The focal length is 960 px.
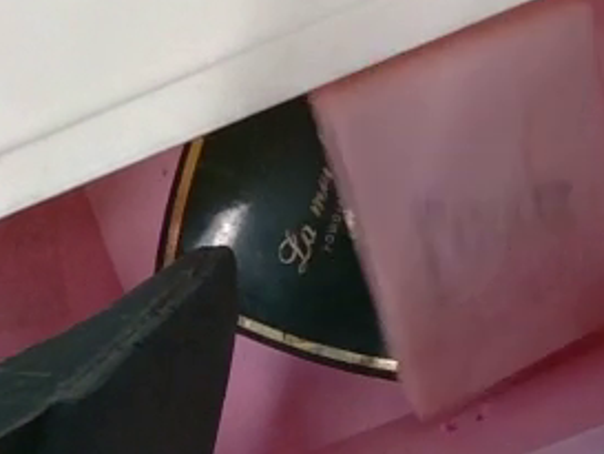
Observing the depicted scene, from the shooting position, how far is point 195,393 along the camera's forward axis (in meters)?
0.133

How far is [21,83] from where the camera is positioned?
0.163 meters

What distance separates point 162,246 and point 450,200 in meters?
0.080

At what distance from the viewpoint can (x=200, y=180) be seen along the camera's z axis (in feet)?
0.703

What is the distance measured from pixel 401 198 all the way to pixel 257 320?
60mm

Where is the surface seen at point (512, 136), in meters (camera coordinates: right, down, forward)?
(0.037, -0.016, 0.165)

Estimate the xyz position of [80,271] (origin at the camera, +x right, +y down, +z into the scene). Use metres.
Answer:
(-0.048, 0.009, 0.224)

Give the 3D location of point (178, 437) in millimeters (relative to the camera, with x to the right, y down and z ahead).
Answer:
(-15, 26, 125)

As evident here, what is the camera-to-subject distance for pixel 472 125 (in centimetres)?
16.2

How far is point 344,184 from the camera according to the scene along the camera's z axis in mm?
161

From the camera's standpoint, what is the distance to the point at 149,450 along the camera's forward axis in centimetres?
11.3

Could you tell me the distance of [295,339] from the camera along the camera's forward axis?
8.23 inches

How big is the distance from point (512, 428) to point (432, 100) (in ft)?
0.190

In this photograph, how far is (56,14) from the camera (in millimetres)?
162

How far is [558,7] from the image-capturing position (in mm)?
157
